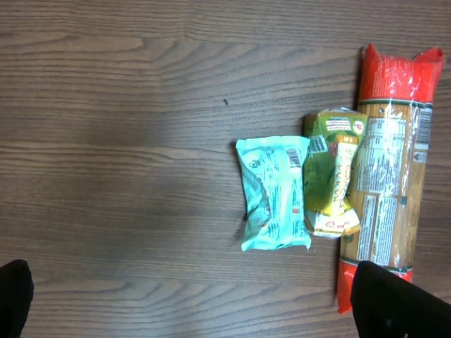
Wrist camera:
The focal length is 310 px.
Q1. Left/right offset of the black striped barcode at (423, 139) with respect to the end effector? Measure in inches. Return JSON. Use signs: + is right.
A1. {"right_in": 10.0}

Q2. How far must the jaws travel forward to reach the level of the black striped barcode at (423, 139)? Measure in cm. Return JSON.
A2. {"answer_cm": 23.8}

